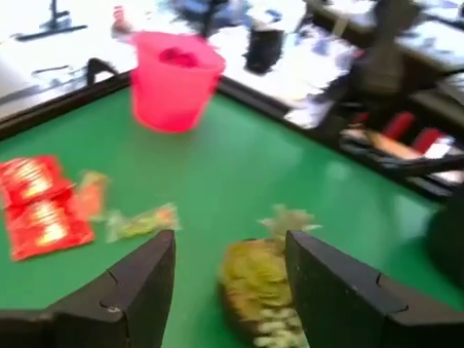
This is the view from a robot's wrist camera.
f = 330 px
**If one were laid flat on top of the other, which could end up completely hidden from above, the bucket located at column 177, row 75 or the red packet located at column 46, row 227?**
The red packet

**Which would you need a bigger bag to carry, the red packet located at column 46, row 227 or the bucket located at column 177, row 75?**
The bucket

